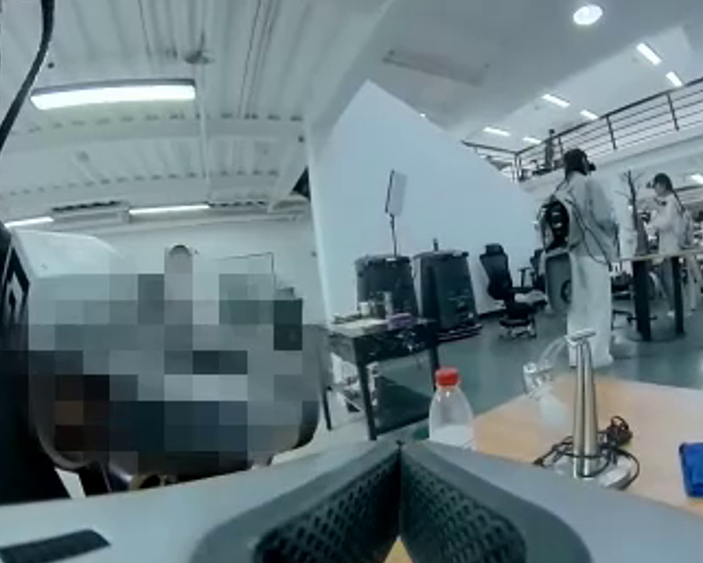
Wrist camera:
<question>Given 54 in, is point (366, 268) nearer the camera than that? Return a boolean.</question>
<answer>false</answer>
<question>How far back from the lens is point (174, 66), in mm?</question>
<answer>2253 mm</answer>
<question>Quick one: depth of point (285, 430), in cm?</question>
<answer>12.4 cm</answer>
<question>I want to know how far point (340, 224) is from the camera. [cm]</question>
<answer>349.5 cm</answer>
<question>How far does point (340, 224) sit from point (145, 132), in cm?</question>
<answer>221.5 cm</answer>
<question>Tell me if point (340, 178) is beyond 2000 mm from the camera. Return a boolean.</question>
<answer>true</answer>
